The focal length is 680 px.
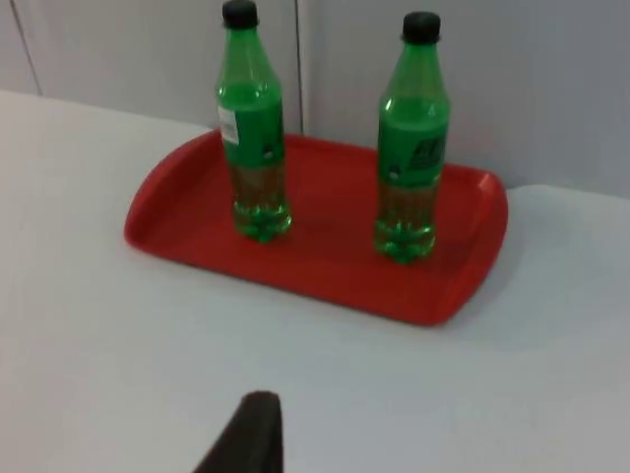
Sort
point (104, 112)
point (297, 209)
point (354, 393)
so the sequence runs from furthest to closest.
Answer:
point (104, 112) → point (297, 209) → point (354, 393)

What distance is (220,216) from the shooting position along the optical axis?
74.2 centimetres

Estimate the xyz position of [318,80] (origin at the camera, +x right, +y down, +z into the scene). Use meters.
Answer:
(0.005, -0.181, 0.795)

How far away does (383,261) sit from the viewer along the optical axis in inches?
26.93

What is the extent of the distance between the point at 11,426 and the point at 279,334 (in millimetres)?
228

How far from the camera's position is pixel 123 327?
2.045 feet

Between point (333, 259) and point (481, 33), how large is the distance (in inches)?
10.69

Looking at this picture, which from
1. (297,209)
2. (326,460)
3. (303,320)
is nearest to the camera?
(326,460)

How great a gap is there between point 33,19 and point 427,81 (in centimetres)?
57.3

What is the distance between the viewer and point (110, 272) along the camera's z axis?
2.239 feet

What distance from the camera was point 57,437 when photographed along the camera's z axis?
1.747 ft

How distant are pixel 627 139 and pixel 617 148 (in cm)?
1.4

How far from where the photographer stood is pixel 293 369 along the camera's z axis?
582mm

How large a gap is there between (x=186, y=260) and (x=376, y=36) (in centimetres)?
31.1

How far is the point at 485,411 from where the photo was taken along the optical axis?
0.55 metres

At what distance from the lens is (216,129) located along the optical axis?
2.944 feet

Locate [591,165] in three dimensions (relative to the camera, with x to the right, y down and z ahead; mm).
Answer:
(300, -77, 750)

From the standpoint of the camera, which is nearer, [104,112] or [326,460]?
[326,460]

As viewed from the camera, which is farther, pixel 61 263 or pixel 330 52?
pixel 330 52

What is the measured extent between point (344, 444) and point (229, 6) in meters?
0.37

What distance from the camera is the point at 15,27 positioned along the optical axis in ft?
2.98

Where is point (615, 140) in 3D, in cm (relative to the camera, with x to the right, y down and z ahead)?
(31.4, -10.0, 72.2)
